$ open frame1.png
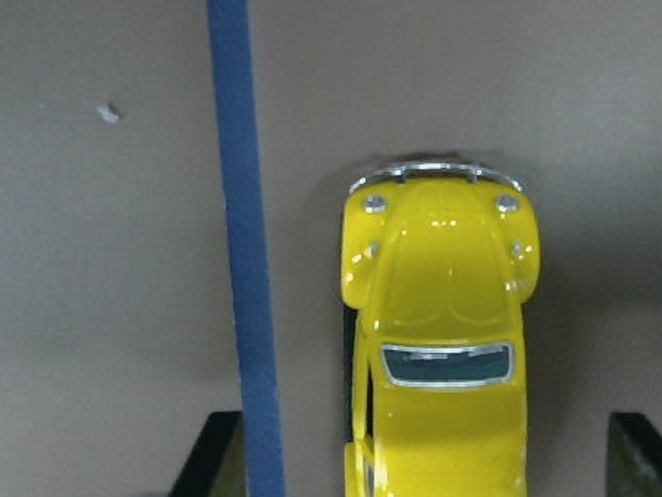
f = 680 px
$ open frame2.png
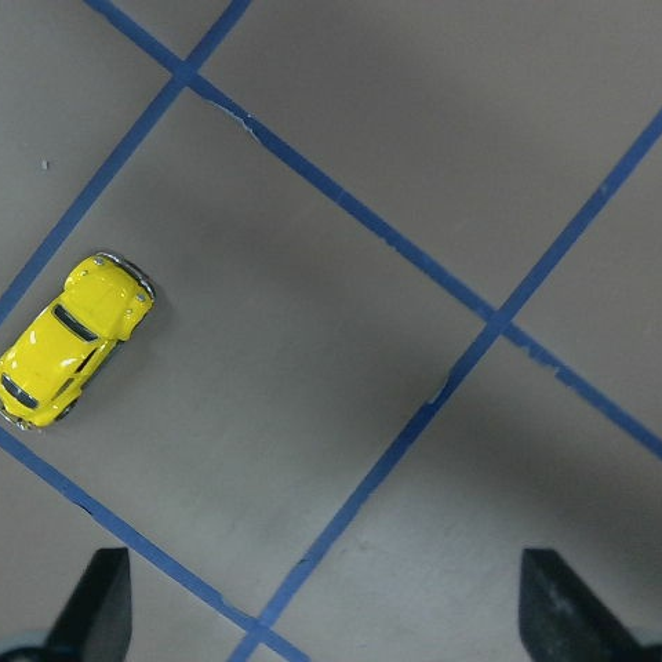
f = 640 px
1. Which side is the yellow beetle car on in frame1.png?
right
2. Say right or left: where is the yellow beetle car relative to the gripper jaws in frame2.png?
left
